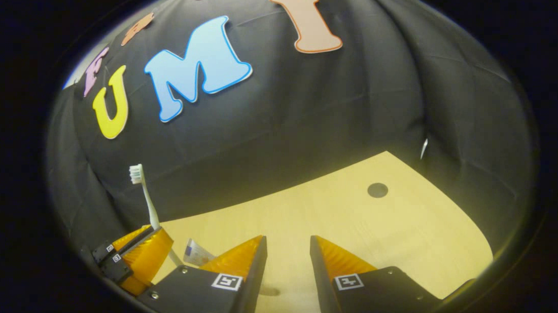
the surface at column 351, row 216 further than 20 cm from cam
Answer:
yep
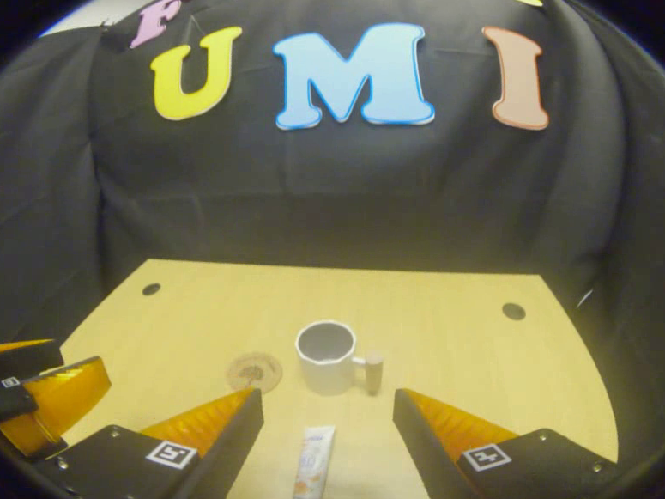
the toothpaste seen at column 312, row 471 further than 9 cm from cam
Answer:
yep
